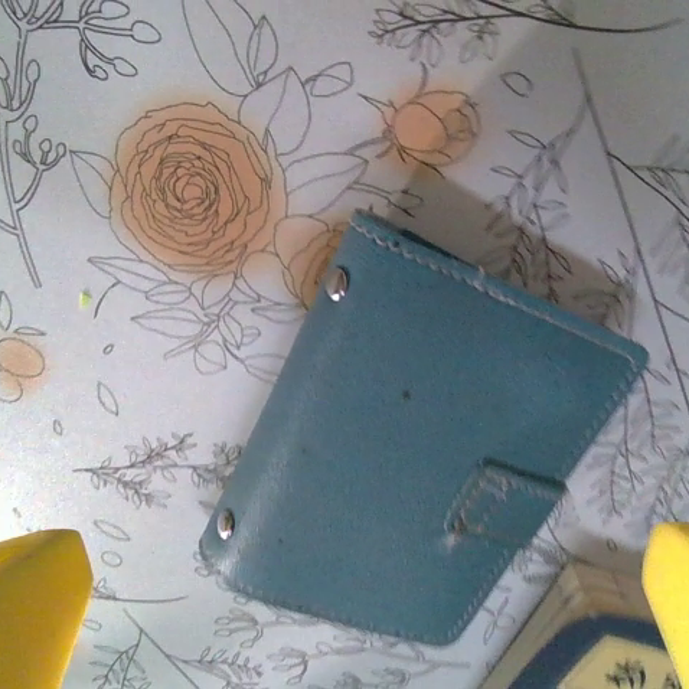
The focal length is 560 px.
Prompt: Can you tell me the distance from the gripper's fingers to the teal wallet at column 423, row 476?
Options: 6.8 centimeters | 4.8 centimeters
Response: 4.8 centimeters

